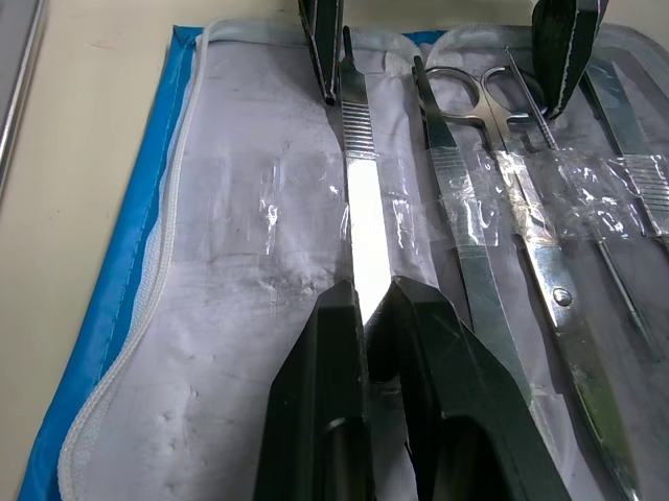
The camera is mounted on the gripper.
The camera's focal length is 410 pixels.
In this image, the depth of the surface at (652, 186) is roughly 4.7 in.
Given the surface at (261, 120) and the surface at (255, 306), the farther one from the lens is the surface at (261, 120).
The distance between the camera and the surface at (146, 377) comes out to 3.6 in.
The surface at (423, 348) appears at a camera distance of 2.6 in.
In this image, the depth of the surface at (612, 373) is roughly 3.8 in.
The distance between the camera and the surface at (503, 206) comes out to 4.6 in.
